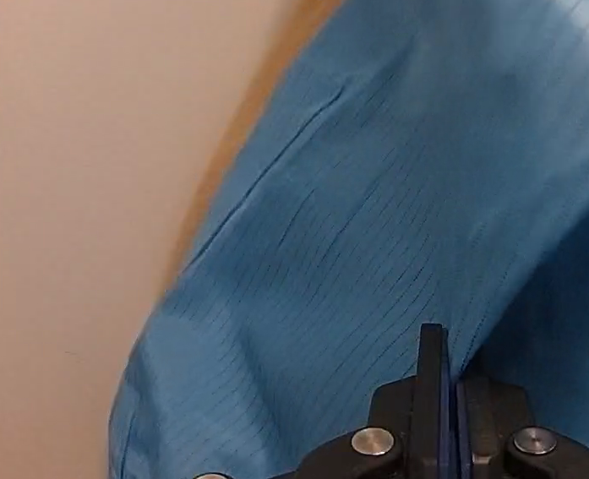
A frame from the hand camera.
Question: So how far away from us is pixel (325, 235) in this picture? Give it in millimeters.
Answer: 167 millimeters

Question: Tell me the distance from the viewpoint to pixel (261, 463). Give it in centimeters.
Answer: 16.3 centimeters

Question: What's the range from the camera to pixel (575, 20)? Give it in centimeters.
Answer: 9.5 centimeters

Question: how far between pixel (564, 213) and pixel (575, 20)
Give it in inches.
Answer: 1.8 inches

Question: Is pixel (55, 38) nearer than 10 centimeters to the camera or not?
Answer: no

